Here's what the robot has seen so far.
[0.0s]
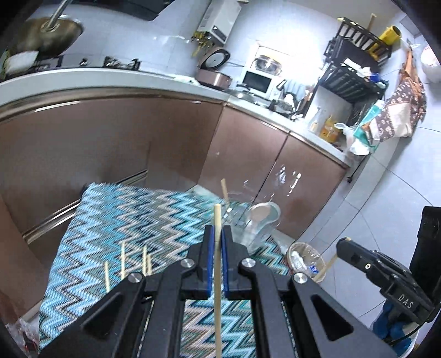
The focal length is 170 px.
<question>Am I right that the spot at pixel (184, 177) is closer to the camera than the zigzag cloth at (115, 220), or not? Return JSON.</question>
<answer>{"value": false}</answer>
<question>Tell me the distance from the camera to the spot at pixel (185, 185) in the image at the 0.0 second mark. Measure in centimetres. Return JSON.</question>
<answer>{"value_cm": 115}</answer>
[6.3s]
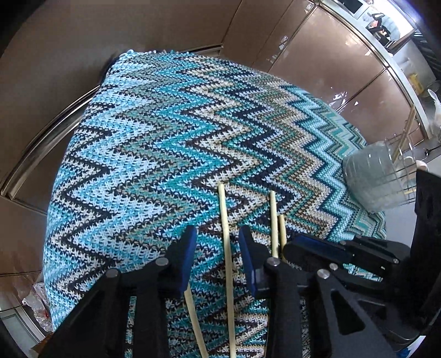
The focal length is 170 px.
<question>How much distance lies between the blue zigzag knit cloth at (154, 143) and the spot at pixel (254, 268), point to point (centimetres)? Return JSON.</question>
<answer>{"value_cm": 13}</answer>
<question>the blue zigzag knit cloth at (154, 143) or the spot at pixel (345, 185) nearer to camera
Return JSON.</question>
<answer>{"value": "blue zigzag knit cloth at (154, 143)"}</answer>
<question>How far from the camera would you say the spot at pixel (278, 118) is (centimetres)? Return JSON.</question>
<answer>{"value_cm": 20}</answer>
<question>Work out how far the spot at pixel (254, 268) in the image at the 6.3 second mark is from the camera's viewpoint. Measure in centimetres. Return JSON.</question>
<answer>{"value_cm": 7}</answer>
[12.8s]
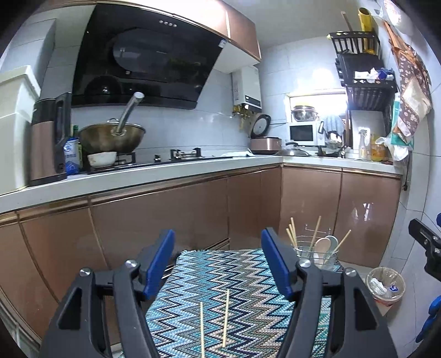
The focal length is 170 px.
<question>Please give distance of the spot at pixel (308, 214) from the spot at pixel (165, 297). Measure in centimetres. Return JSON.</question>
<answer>{"value_cm": 105}</answer>
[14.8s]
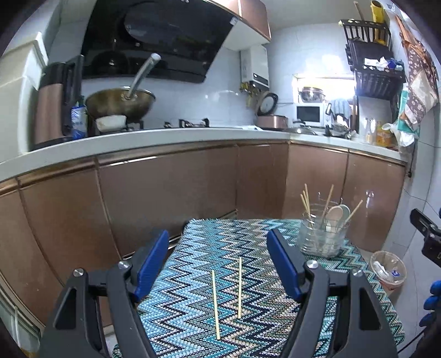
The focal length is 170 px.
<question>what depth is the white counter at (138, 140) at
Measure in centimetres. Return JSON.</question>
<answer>{"value_cm": 42}</answer>
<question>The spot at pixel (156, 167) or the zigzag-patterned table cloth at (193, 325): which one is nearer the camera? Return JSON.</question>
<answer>{"value": "zigzag-patterned table cloth at (193, 325)"}</answer>
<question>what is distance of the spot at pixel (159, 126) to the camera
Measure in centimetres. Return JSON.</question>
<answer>{"value_cm": 102}</answer>
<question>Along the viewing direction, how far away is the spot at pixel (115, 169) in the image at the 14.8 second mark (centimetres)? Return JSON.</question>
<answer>{"value_cm": 40}</answer>
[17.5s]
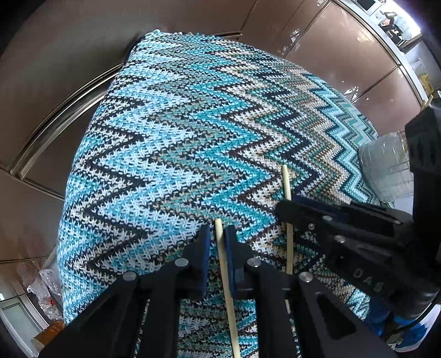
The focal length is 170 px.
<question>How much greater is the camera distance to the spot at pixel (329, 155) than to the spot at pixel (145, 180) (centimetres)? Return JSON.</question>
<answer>{"value_cm": 7}</answer>
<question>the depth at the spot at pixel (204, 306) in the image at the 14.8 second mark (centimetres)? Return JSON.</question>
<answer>{"value_cm": 29}</answer>
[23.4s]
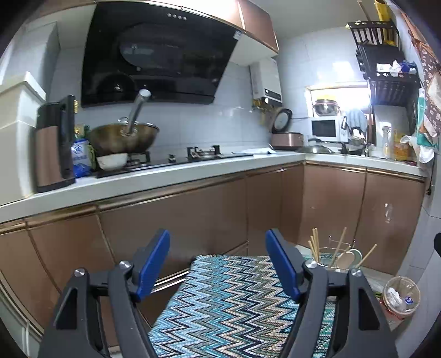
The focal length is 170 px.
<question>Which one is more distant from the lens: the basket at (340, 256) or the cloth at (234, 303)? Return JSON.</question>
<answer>{"value": "cloth"}</answer>
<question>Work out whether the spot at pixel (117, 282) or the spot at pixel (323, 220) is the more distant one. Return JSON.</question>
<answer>{"value": "spot at pixel (323, 220)"}</answer>
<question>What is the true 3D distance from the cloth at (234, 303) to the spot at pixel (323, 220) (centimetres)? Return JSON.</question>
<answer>{"value_cm": 92}</answer>
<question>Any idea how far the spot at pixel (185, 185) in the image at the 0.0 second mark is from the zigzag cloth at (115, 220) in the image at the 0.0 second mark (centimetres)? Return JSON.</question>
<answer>{"value_cm": 79}</answer>
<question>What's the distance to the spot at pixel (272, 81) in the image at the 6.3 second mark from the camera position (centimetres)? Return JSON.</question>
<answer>{"value_cm": 23}</answer>
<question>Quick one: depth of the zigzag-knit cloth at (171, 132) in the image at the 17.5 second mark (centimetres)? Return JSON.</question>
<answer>{"value_cm": 13}</answer>
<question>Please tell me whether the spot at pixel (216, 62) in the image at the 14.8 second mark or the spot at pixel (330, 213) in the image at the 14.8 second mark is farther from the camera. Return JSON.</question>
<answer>{"value": "spot at pixel (216, 62) in the image at the 14.8 second mark"}</answer>
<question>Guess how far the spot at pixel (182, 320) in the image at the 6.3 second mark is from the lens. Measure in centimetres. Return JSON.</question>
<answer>{"value_cm": 10}</answer>
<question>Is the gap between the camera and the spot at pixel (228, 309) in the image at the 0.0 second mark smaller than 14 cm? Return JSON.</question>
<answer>{"value": false}</answer>
